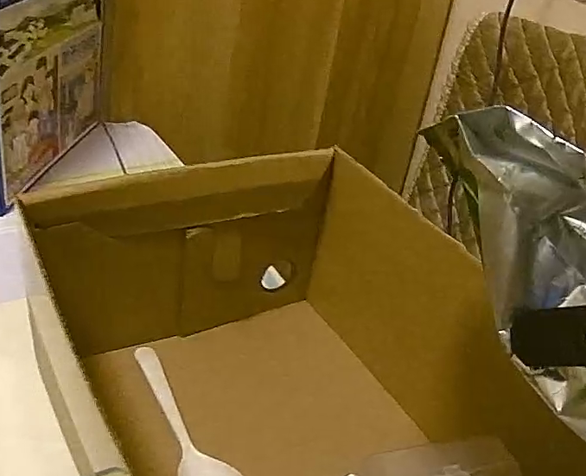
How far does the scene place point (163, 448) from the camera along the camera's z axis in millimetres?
353

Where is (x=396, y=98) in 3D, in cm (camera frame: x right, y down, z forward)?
(15.4, -21.4, 95.4)

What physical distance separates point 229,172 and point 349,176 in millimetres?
80

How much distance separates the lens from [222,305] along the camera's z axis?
443 millimetres

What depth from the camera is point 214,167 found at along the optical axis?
38.1cm

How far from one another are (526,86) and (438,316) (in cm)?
50.5

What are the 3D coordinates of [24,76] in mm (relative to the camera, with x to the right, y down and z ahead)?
(-229, -148, 517)

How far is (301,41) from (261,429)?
56.3 cm

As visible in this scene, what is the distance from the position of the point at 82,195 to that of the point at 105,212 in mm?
19

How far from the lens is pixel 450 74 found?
853 millimetres

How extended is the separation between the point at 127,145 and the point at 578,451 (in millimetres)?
546

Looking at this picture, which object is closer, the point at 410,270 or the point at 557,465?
the point at 557,465

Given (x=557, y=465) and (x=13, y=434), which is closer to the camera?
(x=557, y=465)

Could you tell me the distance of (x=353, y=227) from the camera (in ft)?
1.394

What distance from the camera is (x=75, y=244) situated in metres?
0.355

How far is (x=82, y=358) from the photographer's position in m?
0.400

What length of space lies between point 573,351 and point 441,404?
219 millimetres

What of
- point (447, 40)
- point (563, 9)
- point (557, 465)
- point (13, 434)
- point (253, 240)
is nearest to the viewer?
point (557, 465)

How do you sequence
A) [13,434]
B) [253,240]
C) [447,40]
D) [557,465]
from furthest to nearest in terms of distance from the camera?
[447,40], [253,240], [13,434], [557,465]

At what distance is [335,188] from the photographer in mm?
433

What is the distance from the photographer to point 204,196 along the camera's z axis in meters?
0.387

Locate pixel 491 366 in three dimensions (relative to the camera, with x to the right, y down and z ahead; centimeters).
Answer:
(10.8, 6.7, 33.4)

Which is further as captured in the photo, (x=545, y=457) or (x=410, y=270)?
(x=410, y=270)
